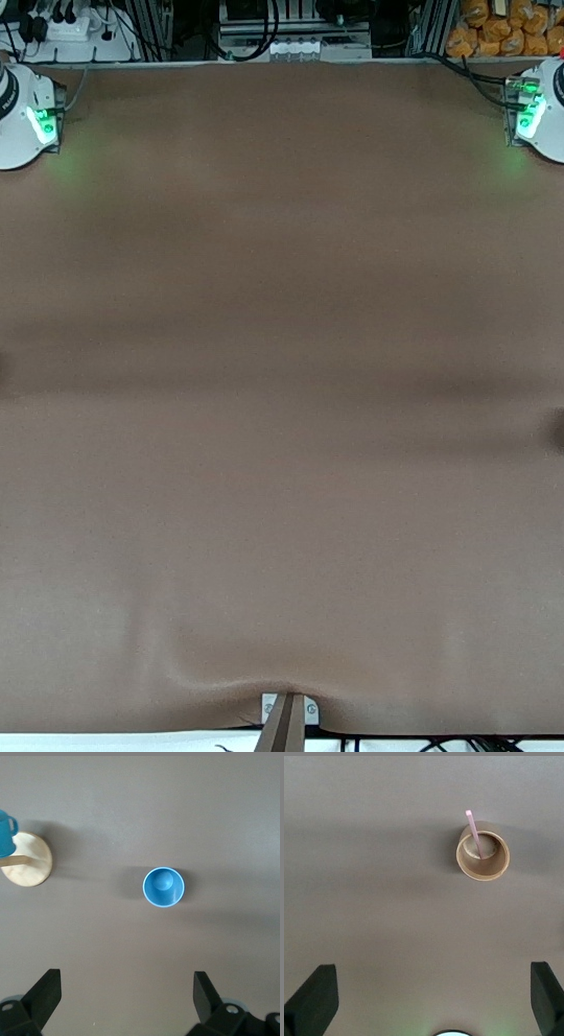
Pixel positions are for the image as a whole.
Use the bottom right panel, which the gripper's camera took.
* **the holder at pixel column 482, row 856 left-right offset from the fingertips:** 6.1 centimeters right
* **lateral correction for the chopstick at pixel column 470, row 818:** right
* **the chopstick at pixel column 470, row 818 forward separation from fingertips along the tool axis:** 35.9 centimeters
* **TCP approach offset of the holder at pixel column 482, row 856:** 43.8 centimeters
